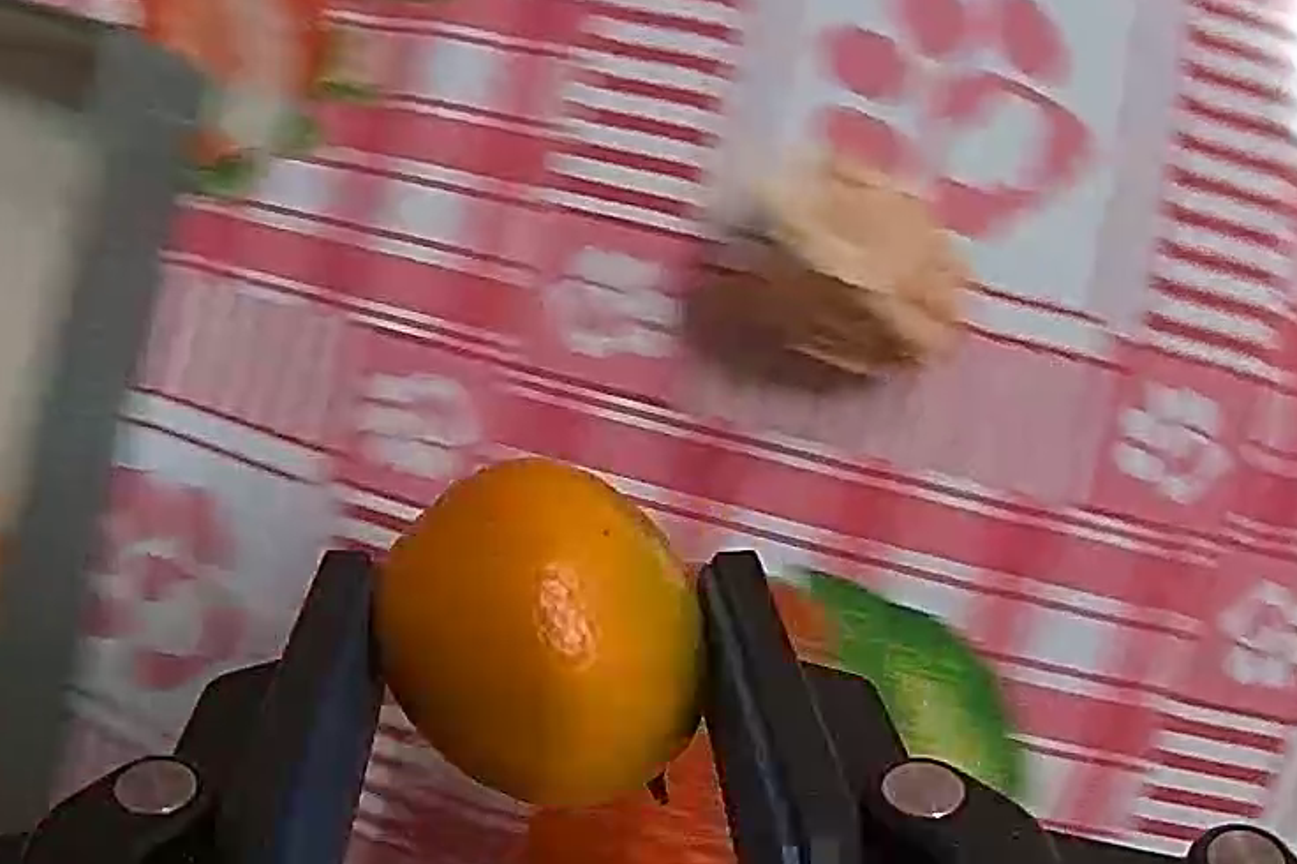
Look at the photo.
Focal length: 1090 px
(1) To push the pale lumpy fruit seen at (857, 260) closer to the small orange fruit seen at (543, 632), which way in the camera image should the gripper shove it, left or right?
Solution: Left.
(2) In photo terms, if a rope tied to the pale lumpy fruit seen at (857, 260) is pulled rightwards, does the pale lumpy fruit seen at (857, 260) move toward the centre or away from the centre?
Solution: Away from the centre.
